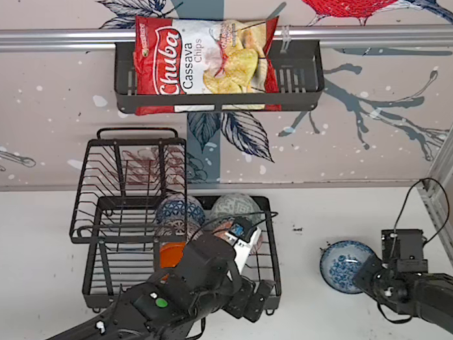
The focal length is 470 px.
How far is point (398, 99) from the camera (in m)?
1.112
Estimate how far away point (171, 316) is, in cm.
58.7
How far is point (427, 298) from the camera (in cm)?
67.0
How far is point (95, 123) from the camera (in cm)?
114.9
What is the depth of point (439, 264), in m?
1.096
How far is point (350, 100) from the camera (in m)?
1.117
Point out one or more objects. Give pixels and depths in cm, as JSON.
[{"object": "dark blue patterned bowl", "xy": [181, 212], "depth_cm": 114.0}]
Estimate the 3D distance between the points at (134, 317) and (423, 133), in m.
0.966
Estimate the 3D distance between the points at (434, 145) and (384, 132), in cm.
15.0
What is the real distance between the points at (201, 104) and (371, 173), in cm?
59.1
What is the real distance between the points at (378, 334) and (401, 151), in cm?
51.8
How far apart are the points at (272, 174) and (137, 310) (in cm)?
79.0
